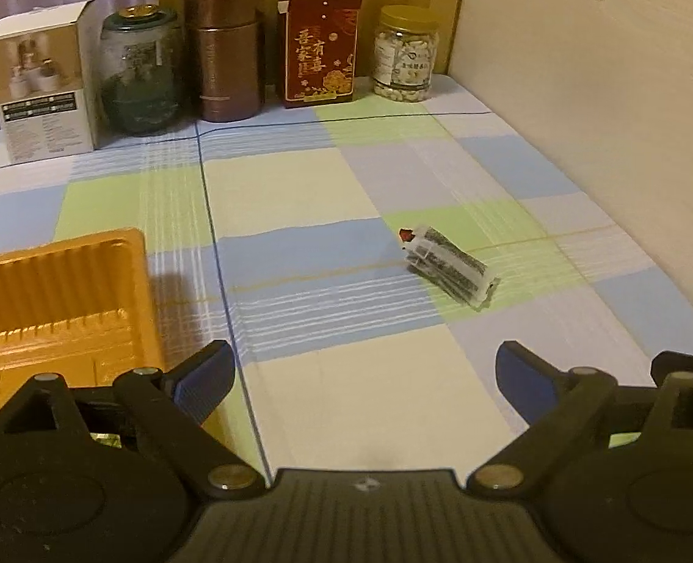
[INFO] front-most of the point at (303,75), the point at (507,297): point at (507,297)
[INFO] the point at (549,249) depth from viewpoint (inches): 18.0
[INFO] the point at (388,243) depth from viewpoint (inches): 17.5
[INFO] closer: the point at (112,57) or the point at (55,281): point at (55,281)
